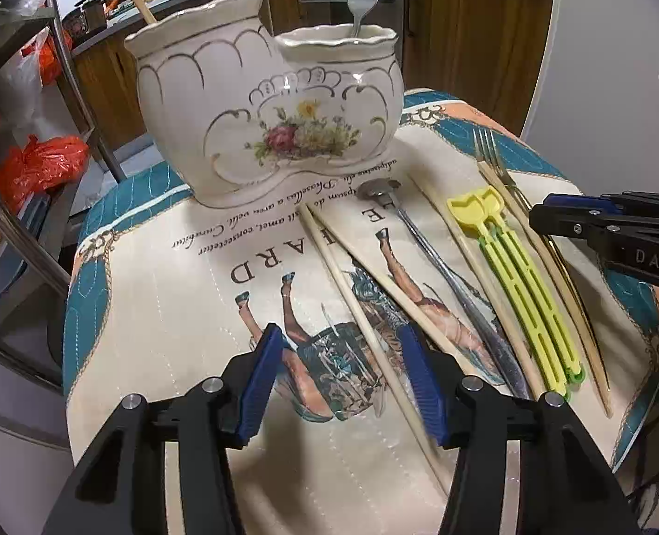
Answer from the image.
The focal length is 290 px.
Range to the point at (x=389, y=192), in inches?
That's 7.2 in.

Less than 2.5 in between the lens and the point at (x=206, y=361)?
no

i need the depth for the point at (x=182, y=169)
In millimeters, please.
Looks like 154 mm.

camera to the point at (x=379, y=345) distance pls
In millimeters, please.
It's about 125 mm away.

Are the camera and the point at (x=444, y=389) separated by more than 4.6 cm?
yes

